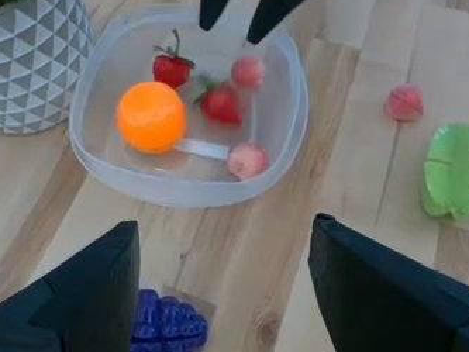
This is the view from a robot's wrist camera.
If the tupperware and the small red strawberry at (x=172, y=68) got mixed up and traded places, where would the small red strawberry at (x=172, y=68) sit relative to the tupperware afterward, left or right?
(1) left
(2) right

(2)

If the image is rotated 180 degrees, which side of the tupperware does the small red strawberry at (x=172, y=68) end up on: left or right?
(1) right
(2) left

(1)

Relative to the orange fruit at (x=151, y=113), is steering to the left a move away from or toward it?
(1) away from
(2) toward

(2)

